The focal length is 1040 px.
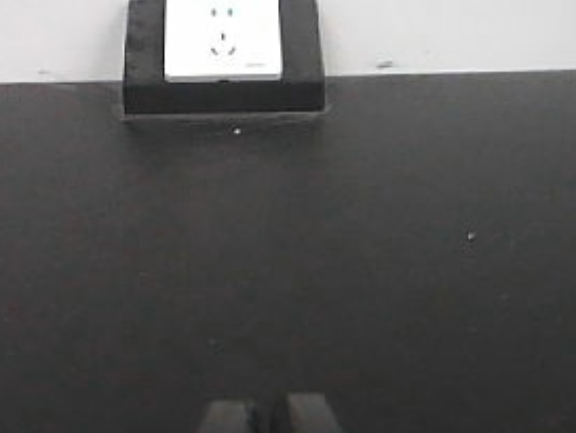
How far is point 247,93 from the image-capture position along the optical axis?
745mm

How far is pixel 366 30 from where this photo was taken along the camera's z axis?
82.5 centimetres

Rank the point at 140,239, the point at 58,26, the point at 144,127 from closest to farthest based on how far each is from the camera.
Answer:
the point at 140,239
the point at 144,127
the point at 58,26

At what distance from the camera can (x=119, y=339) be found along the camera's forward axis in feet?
1.537

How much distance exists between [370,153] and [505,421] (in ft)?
0.971

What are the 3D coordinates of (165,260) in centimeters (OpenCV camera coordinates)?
(-6.4, 2.3, 53.8)

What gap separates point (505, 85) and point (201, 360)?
442 millimetres

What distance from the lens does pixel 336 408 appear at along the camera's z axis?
0.419 metres

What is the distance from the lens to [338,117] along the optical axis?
2.445 feet

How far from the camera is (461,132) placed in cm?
71.7

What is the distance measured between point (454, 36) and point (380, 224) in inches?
11.98

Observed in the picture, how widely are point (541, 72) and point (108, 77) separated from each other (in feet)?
1.143

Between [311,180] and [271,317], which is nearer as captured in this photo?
[271,317]

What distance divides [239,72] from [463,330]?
1.086 ft

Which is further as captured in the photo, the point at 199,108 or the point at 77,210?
the point at 199,108

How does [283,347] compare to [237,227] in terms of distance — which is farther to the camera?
[237,227]

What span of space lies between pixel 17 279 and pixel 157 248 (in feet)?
0.244

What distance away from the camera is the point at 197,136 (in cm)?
70.8

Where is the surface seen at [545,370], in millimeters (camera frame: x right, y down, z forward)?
(109, 66, 445)

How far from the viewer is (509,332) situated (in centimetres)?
47.3

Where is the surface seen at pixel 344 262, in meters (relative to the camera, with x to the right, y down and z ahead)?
(0.029, 0.024, 0.536)

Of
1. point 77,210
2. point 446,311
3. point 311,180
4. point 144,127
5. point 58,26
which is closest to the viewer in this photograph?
point 446,311

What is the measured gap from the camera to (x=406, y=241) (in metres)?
0.559
